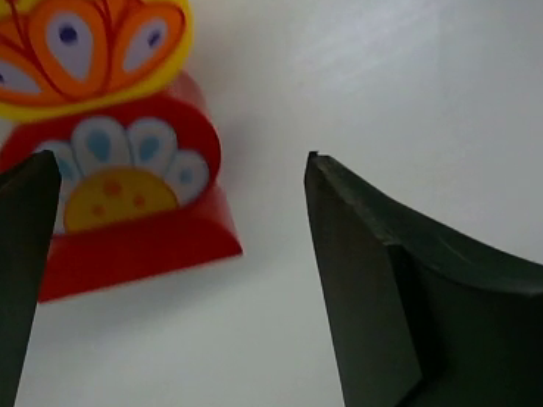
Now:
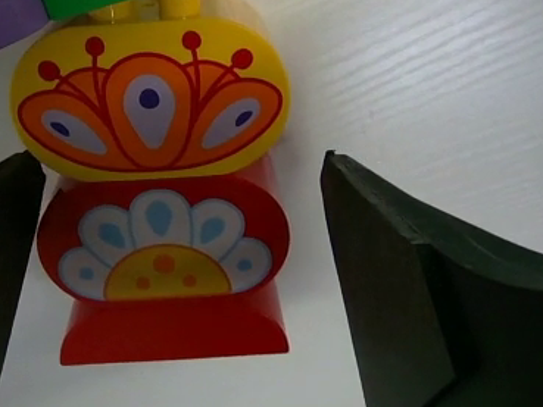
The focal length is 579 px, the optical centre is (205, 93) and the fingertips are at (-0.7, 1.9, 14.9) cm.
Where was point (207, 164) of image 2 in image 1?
[131, 86]
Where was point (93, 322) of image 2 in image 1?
[60, 256]
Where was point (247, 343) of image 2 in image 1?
[203, 251]
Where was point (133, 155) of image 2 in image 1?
[64, 89]
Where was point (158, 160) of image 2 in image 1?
[87, 91]
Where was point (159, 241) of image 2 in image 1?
[104, 167]
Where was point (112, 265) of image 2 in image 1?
[66, 197]
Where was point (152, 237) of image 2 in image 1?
[96, 164]
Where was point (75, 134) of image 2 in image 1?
[9, 78]
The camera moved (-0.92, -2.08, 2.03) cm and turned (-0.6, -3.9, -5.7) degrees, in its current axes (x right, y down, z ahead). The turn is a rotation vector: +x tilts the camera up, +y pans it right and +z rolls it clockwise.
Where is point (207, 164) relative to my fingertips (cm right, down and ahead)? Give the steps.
In image 1: (131, 86)
Lens distortion: small
Without the rotation = (131, 86) rotated by (0.6, 3.9, 5.7) degrees = (172, 75)
Parallax in y = 75 - 164 = -89 px
Pixels from centre = 75 - 93 = -18 px
Depth = (focal length · move down - pixels from centre · move ahead) / parallax = (579 · (-2.08) - (-18) · 2.03) / (-89) = (-1204.32 - (-36.54)) / (-89) = -1167.78 / (-89) = 13.1 cm
Right of the camera = (x - centre x) · depth / focal length = (207 - 205) · 13.1 / 579 = 0.0 cm
Down from the camera = (y - centre y) · depth / focal length = (164 - 93) · 13.1 / 579 = 1.6 cm
From the fingertips = (right, down, depth) - fingertips = (0.0, 1.6, 13.1) - (-0.7, 1.9, 14.9) = (0.7, -0.3, -1.8) cm
Is that point where the fingertips would close? maybe
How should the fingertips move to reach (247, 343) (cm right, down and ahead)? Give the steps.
In image 1: (203, 251)
Lens distortion: small
Without the rotation = (203, 251) rotated by (0.6, 3.9, 5.7) degrees = (227, 246)
Parallax in y = 246 - 343 = -97 px
Pixels from centre = 246 - 93 = 153 px
Depth = (focal length · move down - pixels from centre · move ahead) / parallax = (579 · (-2.08) - 153 · 2.03) / (-97) = (-1204.32 - 310.59) / (-97) = -1514.91 / (-97) = 15.6 cm
Right of the camera = (x - centre x) · depth / focal length = (247 - 205) · 15.6 / 579 = 1.1 cm
Down from the camera = (y - centre y) · depth / focal length = (343 - 93) · 15.6 / 579 = 6.7 cm
From the fingertips = (right, down, depth) - fingertips = (1.1, 6.7, 15.6) - (-0.7, 1.9, 14.9) = (1.8, 4.8, 0.7) cm
Is that point where the fingertips would close? no
